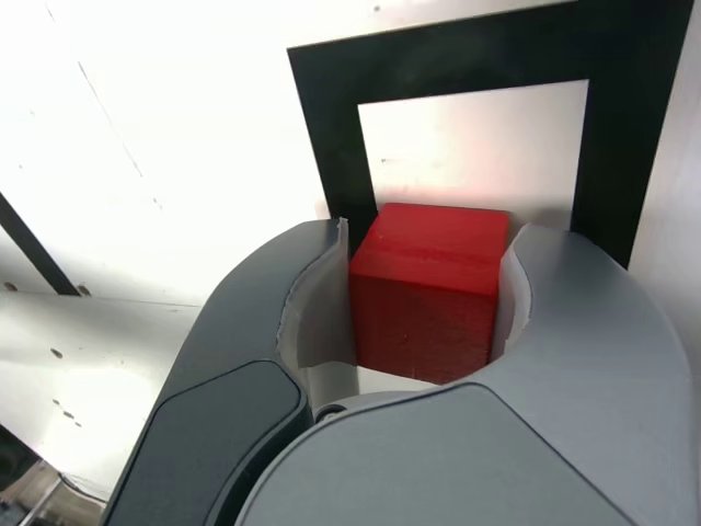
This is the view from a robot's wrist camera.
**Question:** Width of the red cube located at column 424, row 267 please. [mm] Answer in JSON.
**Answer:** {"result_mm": 39}

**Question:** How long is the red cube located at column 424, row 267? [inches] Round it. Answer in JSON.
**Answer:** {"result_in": 2}

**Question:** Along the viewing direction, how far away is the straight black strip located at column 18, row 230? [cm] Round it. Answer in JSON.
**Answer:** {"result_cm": 22}

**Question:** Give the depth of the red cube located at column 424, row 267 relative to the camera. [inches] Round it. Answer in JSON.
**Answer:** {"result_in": 5}

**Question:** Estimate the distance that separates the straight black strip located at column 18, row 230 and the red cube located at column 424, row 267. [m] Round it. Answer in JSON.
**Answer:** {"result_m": 0.22}

